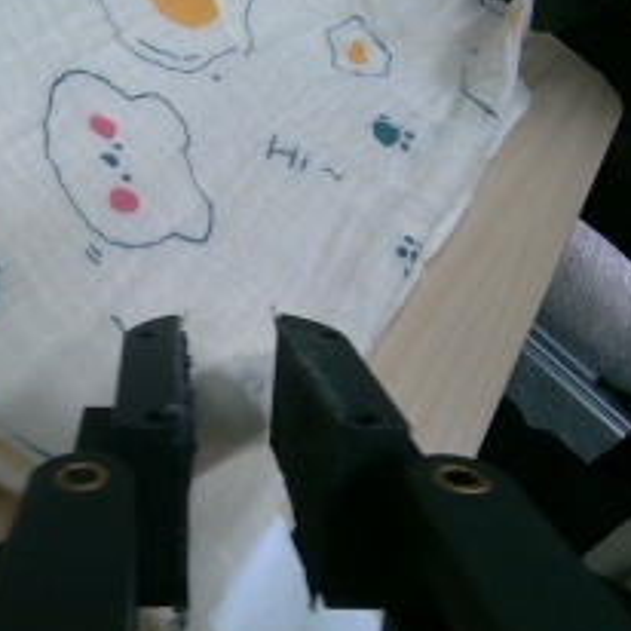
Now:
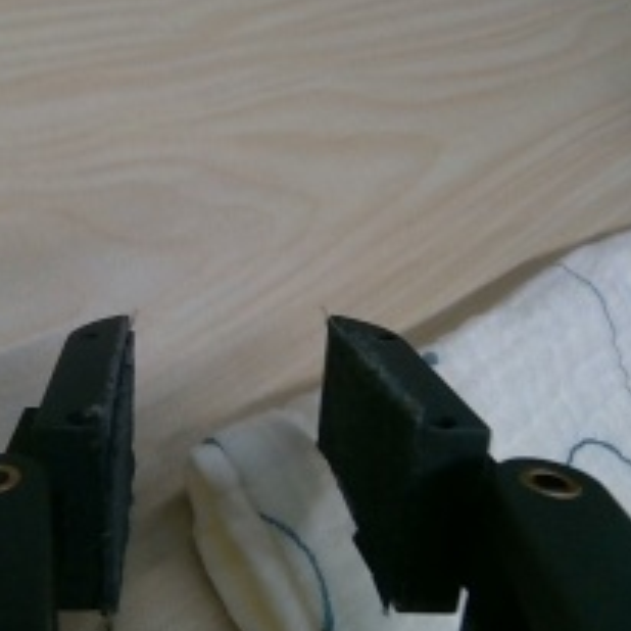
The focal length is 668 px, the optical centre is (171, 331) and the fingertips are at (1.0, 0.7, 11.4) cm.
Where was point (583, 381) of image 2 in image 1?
[73, 28]
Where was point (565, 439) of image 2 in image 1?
[54, 64]
